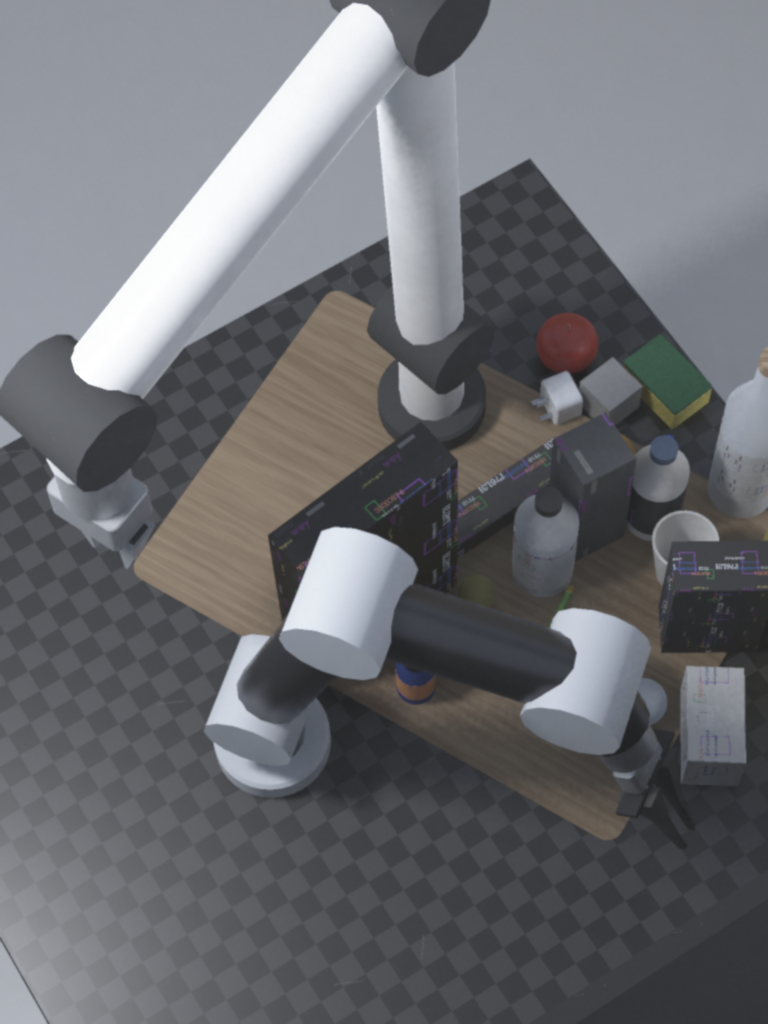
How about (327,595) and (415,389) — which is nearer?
(327,595)

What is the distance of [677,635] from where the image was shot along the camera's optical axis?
8.165ft

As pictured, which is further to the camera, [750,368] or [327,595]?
[750,368]

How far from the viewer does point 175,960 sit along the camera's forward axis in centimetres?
239.9

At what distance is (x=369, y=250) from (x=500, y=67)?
3.234ft

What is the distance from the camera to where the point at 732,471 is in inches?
99.05

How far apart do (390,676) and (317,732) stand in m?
0.116

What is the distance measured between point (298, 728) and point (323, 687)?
150mm

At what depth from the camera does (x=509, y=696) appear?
211.1cm

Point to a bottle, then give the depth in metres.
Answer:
(657, 485), 2.483 metres

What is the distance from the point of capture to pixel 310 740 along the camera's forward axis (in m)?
2.464

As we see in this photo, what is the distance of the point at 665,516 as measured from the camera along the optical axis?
2.515 metres

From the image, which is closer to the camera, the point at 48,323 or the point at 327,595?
the point at 327,595

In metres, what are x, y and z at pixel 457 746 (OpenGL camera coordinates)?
(0.080, -0.256, -2.494)

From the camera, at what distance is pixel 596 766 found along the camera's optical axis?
2480mm

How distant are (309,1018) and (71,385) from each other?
77.4 centimetres

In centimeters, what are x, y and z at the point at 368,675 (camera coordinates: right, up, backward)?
(-1.4, -14.8, -206.0)

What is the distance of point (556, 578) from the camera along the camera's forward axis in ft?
8.292

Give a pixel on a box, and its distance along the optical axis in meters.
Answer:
[712, 726], 2.417 meters
